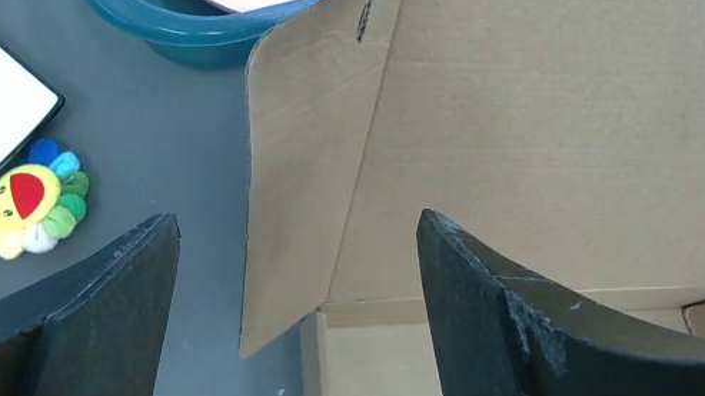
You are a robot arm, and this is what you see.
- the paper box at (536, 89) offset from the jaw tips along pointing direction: 6.2 centimetres.
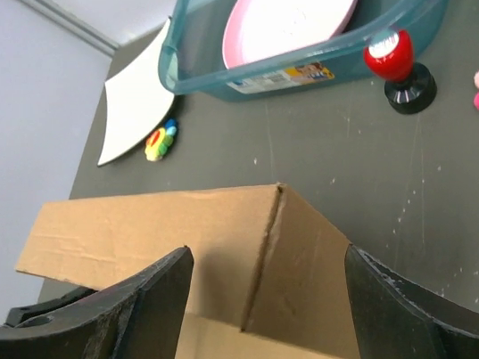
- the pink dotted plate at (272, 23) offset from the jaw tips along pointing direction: 39.3 centimetres.
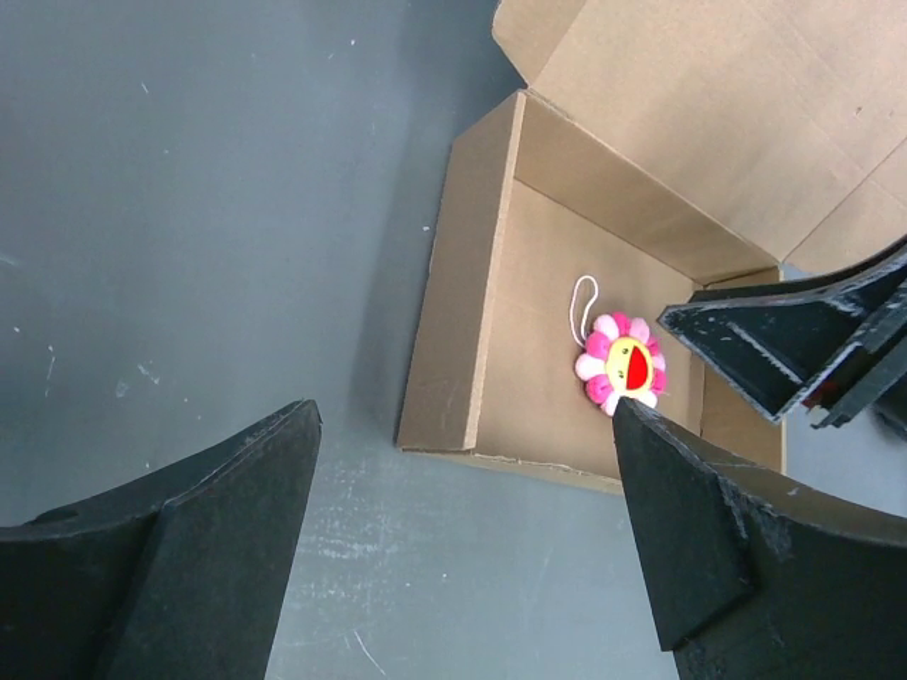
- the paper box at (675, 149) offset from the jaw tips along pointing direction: 21.3 centimetres.
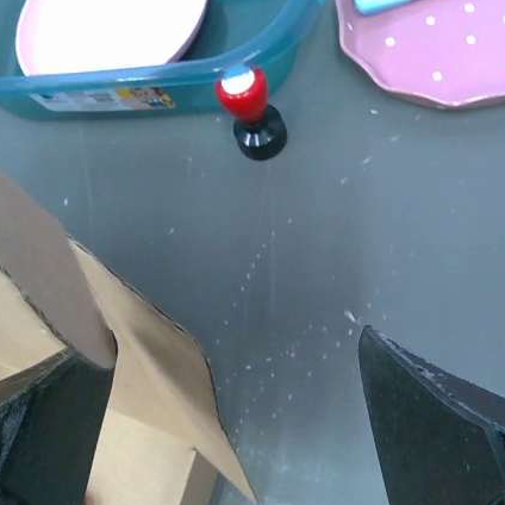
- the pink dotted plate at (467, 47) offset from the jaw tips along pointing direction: 27.6 centimetres.
